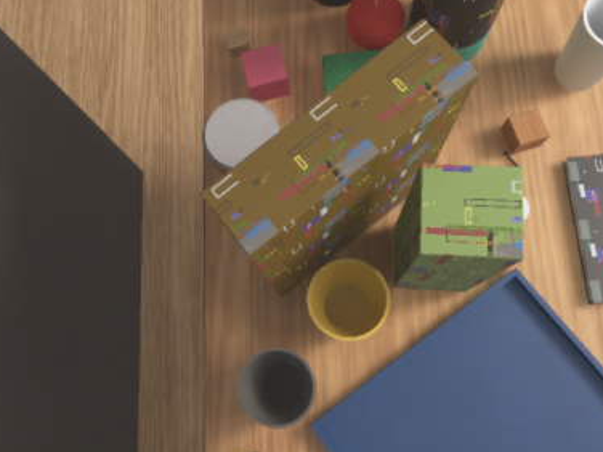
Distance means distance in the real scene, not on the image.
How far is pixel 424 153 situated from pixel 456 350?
22.3 centimetres

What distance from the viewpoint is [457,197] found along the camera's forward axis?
0.46 meters

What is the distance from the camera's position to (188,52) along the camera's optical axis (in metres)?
1.70

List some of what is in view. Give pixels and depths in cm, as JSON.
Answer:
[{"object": "cube", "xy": [265, 72], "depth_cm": 67.0}, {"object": "box", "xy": [459, 226], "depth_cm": 45.8}]

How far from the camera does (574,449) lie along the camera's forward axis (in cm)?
61.1

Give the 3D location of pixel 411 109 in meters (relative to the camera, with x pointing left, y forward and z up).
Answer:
(-0.072, 0.420, 0.077)

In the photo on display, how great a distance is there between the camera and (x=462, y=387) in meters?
0.63

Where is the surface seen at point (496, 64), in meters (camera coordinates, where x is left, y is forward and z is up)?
(-0.214, 0.704, 0.178)

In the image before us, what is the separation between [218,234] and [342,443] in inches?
9.89

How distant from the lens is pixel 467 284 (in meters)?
0.59

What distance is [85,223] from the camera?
121.9 centimetres

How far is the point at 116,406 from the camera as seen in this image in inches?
52.89

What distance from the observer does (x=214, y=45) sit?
2.388 feet
